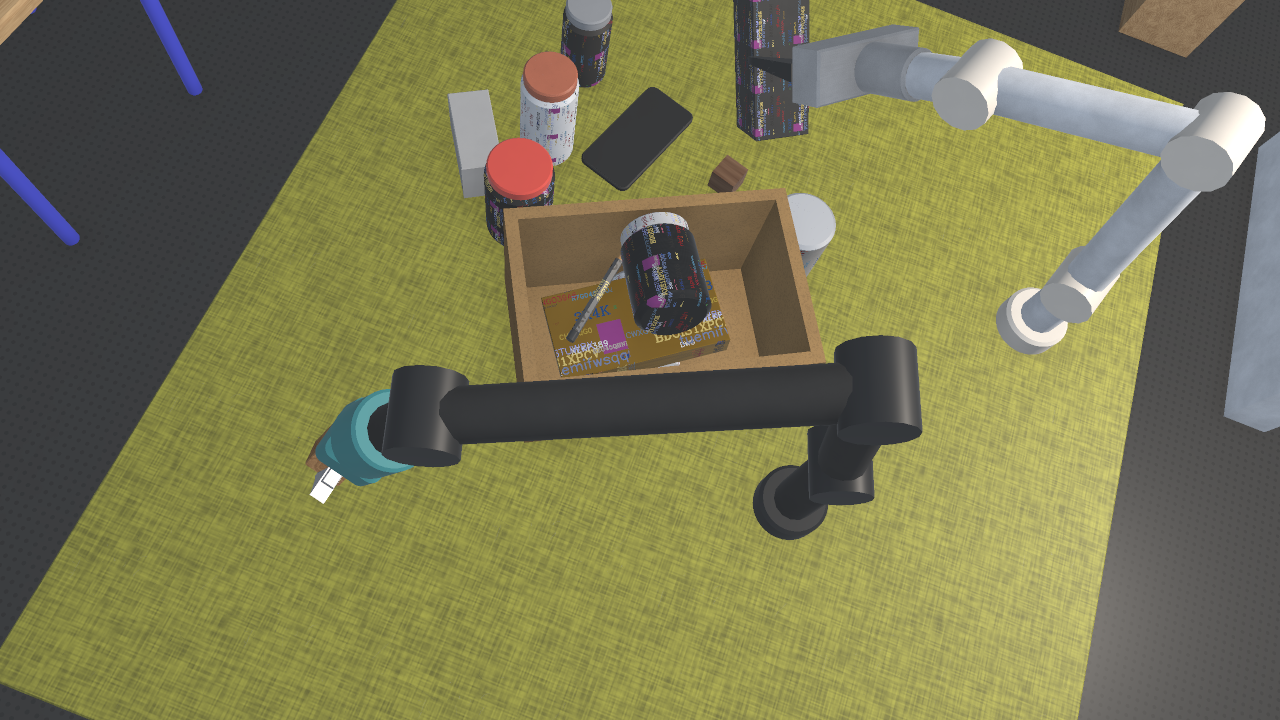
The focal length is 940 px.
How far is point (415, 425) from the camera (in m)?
0.698
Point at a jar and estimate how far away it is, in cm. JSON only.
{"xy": [587, 38], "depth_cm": 112.5}
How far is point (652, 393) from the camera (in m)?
0.687
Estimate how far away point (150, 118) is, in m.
1.833
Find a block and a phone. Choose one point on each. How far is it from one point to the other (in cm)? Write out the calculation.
Block: pixel (727, 176), depth: about 116.2 cm
Phone: pixel (636, 138), depth: about 119.3 cm
Offset across the image: about 12.5 cm
Depth offset = 119.3 - 116.2 = 3.1 cm
Straight-line distance = sqrt(offset across the image^2 + depth offset^2) = sqrt(12.5^2 + 3.1^2) = 12.9 cm
